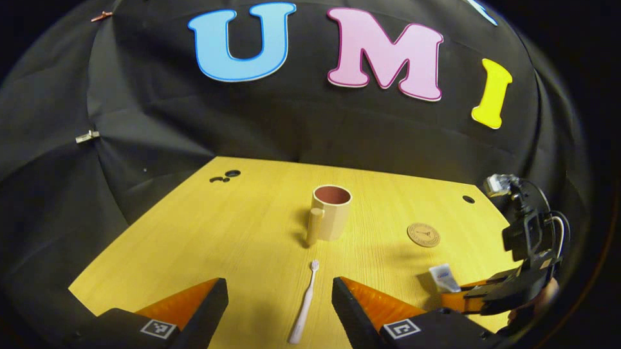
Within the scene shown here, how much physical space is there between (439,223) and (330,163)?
0.408m

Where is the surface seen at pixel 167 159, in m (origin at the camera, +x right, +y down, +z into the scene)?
(-0.502, -0.071, 0.605)

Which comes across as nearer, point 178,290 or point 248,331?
point 248,331

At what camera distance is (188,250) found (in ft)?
1.022

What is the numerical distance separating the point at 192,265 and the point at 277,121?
49.6 cm

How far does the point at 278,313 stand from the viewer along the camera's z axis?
228mm

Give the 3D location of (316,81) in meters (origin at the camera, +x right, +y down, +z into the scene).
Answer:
(0.025, -0.292, 0.516)

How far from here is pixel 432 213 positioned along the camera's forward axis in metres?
0.511

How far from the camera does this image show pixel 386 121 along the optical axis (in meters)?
0.574

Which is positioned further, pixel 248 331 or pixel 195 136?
pixel 195 136

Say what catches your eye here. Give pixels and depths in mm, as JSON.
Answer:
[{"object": "pale pink toothbrush", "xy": [306, 302], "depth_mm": 248}]

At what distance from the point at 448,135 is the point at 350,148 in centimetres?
34.9

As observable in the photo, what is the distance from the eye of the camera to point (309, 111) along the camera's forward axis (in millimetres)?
577

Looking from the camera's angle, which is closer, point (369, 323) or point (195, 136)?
point (369, 323)

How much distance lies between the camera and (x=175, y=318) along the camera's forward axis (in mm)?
64

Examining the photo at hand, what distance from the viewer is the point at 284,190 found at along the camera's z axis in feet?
1.826

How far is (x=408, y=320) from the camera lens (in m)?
0.069

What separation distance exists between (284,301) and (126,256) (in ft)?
1.069
